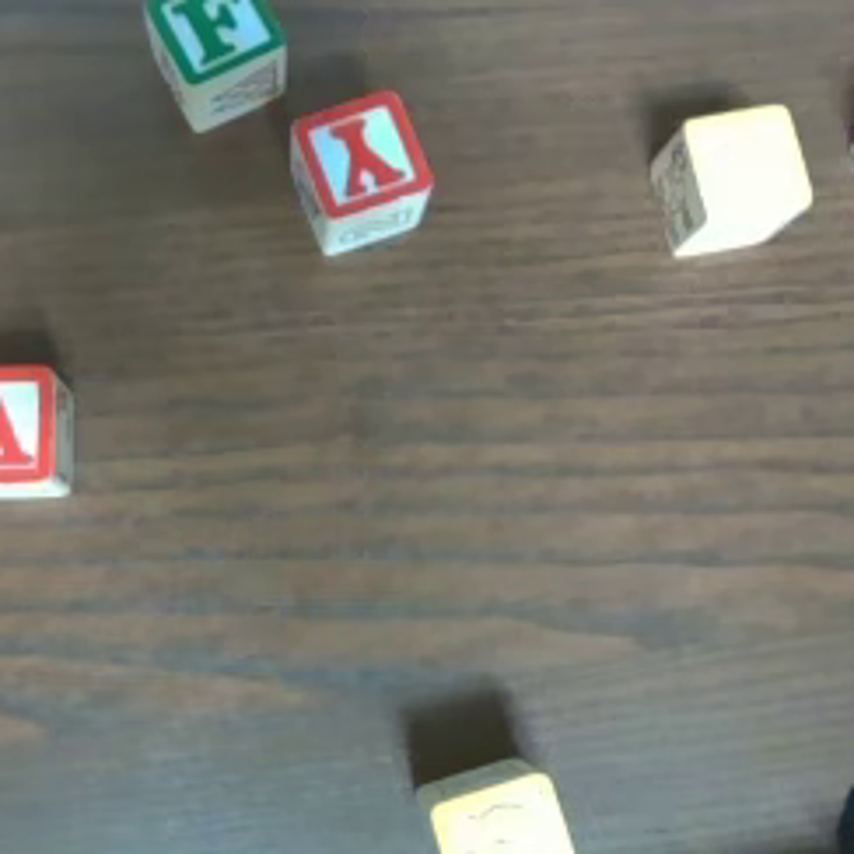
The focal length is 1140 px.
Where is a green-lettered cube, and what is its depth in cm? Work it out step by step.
Location: (215, 26)
Opposite edges: (165, 72), (275, 18)
Size in pixels = √((275 − 165)² + (72 − 18)²) = 123 px
Real size ≈ 3.4 cm
Depth = focal length × real size / size in pixels = 1140 × 3.4 / 123 = 31.5 cm
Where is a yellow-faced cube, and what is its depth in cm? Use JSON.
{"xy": [495, 806], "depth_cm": 27.2}
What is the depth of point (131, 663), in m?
0.308
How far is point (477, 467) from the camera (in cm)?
31.9
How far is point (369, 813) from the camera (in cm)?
30.1
